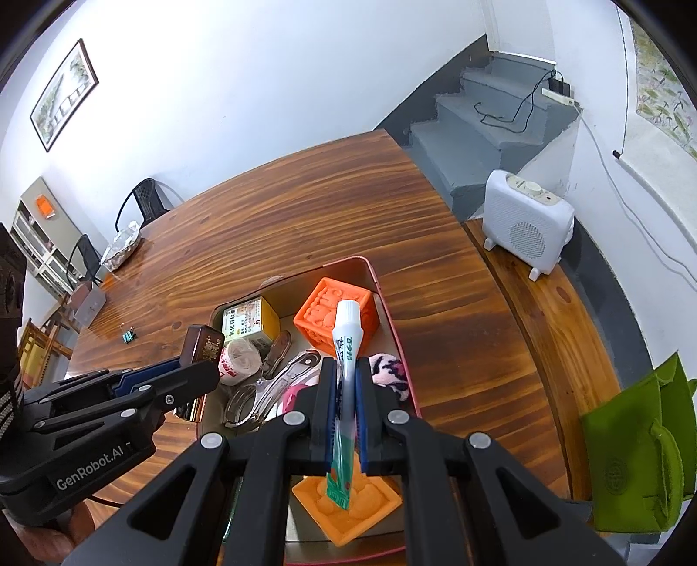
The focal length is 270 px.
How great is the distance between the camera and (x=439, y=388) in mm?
213

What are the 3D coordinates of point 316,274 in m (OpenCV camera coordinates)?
(-0.027, -0.022, 0.261)

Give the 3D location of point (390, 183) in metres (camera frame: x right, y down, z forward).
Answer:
(0.081, -0.196, 0.426)

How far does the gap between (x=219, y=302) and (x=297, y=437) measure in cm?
33.2

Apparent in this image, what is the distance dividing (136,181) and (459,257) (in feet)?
8.471

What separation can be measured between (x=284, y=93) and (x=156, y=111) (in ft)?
3.331

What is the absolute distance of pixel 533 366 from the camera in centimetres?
19.4

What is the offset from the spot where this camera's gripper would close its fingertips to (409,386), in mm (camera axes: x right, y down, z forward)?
(43, 23, 38)

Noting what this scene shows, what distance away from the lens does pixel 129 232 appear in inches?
27.11

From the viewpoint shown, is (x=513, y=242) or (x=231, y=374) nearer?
(x=231, y=374)

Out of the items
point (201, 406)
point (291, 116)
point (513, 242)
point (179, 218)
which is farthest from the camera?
point (291, 116)

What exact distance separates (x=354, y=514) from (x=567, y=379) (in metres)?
0.560

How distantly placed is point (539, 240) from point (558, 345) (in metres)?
0.246

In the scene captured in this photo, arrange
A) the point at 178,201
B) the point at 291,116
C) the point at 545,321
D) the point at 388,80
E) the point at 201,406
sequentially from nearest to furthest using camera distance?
the point at 201,406, the point at 545,321, the point at 388,80, the point at 291,116, the point at 178,201

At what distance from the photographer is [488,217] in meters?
0.598

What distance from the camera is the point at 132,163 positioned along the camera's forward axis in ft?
5.028

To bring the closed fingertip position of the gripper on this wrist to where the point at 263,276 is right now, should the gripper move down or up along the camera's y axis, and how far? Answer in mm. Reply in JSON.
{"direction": "up", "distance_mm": 66}

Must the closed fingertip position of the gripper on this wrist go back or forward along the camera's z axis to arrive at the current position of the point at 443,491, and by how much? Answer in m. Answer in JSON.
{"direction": "back", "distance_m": 0.083}

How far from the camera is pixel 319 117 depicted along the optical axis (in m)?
1.495

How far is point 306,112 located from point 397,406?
74.23 inches

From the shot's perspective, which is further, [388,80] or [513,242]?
[388,80]

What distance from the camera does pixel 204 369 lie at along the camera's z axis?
131 mm

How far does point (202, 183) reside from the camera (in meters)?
1.799

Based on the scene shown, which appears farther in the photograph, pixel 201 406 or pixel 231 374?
pixel 231 374

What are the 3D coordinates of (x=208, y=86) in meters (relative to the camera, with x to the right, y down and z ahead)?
(-0.908, -1.427, 1.213)

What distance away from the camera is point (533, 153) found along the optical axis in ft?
2.572

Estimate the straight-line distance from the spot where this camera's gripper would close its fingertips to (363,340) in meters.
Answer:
0.115
